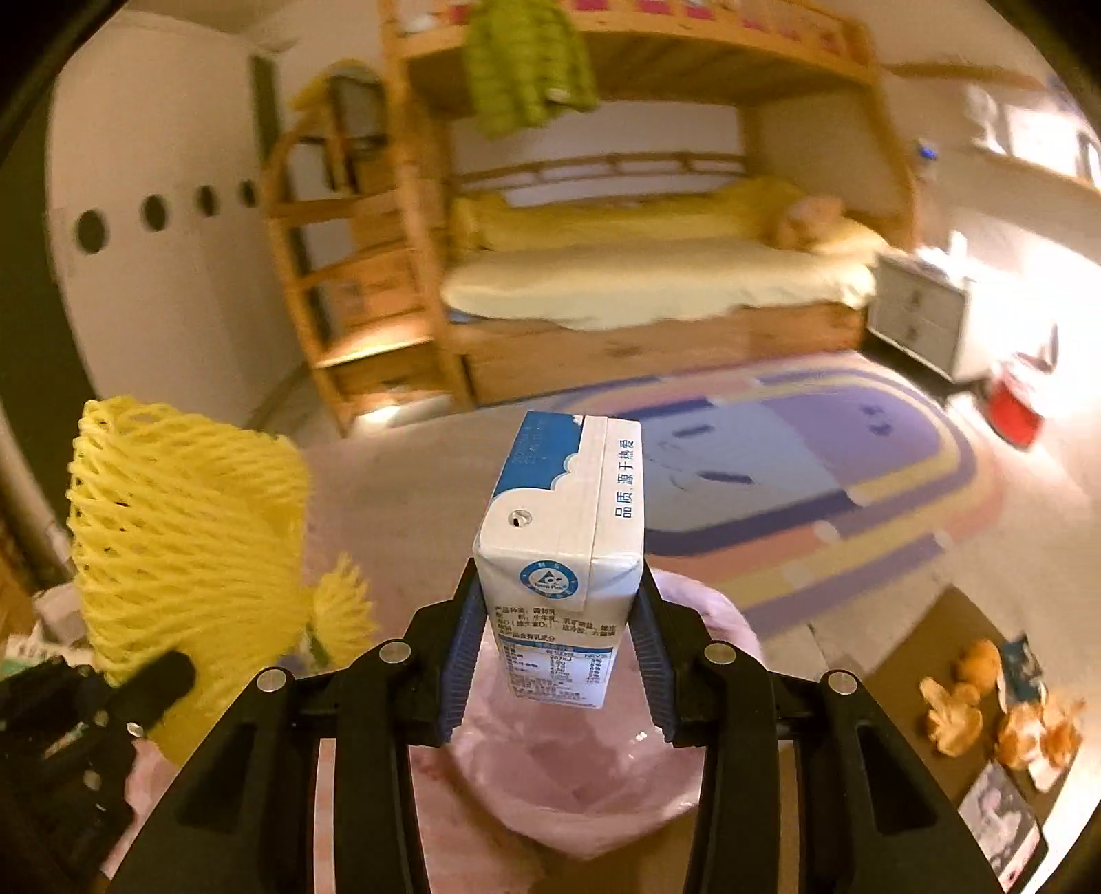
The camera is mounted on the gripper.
(1) How wide should I open the fingers to get around the milk carton? Measure in mm.
Solution: Something like 40 mm.
(2) Of the pink trash bag and the milk carton, which sits deeper in the scene?
Solution: Probably the pink trash bag.
